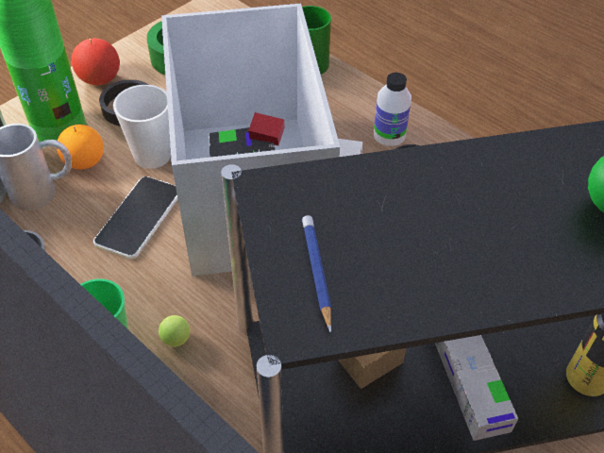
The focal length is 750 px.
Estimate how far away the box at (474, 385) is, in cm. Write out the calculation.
Actual size ~ 5.7 cm
Edges: (455, 394), (499, 376)
Apparent size = sqrt((499 - 455)**2 + (394 - 376)**2) = 48 px
Distance from the camera = focal length * actual size / apparent size = 750 * 5.7 / 48 = 89.1 cm
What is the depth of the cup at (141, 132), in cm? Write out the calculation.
Actual size ~ 12.5 cm
Edges: (139, 85), (144, 167)
Apparent size = sqrt((144 - 139)**2 + (167 - 85)**2) = 82 px
Distance from the camera = focal length * actual size / apparent size = 750 * 12.5 / 82 = 114.3 cm
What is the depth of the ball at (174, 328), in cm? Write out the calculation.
Actual size ~ 3.8 cm
Edges: (174, 315), (174, 345)
Apparent size = 345 - 315 = 30 px
Distance from the camera = focal length * actual size / apparent size = 750 * 3.8 / 30 = 95.0 cm
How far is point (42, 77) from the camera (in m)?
1.112
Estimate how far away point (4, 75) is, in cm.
237.2
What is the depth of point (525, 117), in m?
2.259
